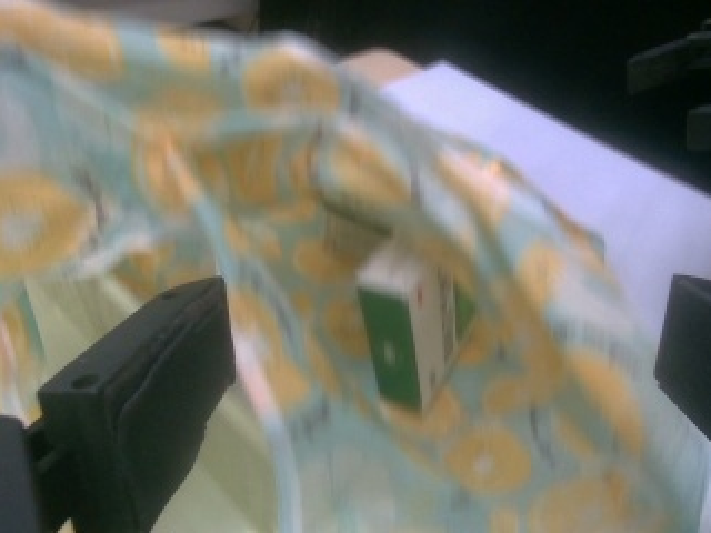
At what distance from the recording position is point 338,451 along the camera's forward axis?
26.1 cm

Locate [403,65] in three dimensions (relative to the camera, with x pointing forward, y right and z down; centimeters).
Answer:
(63.2, 6.4, -26.5)

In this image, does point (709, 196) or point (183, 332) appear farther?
point (709, 196)

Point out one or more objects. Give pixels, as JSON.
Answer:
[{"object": "bag", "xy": [292, 256]}, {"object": "small green-and-white box", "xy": [416, 334]}]

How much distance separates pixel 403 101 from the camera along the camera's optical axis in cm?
52.8

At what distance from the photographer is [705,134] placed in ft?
0.88

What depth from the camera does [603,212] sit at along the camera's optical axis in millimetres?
434

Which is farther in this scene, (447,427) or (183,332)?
(447,427)

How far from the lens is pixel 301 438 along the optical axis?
0.26 m

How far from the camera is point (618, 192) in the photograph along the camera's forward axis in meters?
0.46

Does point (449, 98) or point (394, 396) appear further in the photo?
point (449, 98)

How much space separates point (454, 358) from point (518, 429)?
5.6 centimetres

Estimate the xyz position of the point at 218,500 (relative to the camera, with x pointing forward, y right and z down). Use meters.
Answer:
(0.238, -0.065, 0.113)

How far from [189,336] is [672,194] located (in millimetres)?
542

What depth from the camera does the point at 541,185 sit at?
451 millimetres

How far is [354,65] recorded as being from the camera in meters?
0.62

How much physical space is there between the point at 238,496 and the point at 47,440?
189mm

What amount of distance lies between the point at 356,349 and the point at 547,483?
0.13 metres
